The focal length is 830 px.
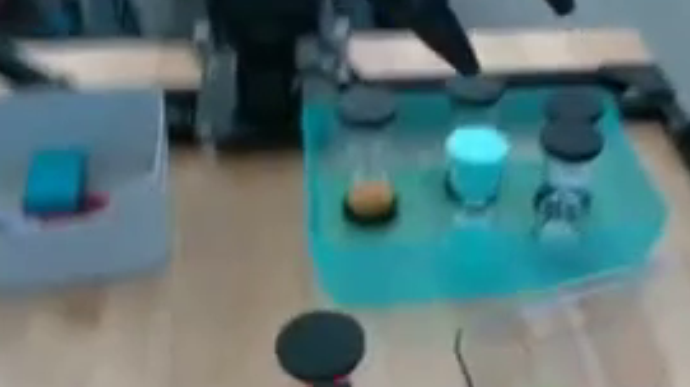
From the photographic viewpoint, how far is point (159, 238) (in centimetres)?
62.7

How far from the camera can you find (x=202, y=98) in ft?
2.556

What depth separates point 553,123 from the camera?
58.7 centimetres

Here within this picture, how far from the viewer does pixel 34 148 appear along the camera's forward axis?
0.714 meters

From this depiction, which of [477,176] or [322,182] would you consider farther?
[322,182]

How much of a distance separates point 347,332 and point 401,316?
153 millimetres

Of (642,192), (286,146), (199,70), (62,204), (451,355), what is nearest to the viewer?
(451,355)

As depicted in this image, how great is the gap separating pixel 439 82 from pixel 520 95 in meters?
0.128

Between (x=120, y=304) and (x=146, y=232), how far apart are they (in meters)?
0.053

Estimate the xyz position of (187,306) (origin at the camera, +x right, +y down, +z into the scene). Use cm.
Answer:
(-10.7, 8.1, 60.7)

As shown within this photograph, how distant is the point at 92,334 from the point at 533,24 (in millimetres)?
2498

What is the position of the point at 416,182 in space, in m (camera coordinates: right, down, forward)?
(0.063, -0.009, 0.708)

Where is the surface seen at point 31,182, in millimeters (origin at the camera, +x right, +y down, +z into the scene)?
(-227, -6, 676)

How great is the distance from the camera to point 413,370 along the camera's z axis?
21.47 inches

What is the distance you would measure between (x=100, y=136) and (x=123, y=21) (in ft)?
4.676

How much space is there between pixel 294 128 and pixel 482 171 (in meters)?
0.232

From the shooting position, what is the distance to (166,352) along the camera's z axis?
0.573 m

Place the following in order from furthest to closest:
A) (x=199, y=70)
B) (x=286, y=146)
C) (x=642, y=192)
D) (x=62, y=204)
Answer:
1. (x=199, y=70)
2. (x=286, y=146)
3. (x=62, y=204)
4. (x=642, y=192)

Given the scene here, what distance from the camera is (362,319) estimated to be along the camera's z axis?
0.586 m

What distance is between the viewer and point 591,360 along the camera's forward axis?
53.9 cm

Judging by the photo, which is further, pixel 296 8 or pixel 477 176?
pixel 296 8

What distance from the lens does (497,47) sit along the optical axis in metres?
0.898

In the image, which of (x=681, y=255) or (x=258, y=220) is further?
(x=258, y=220)
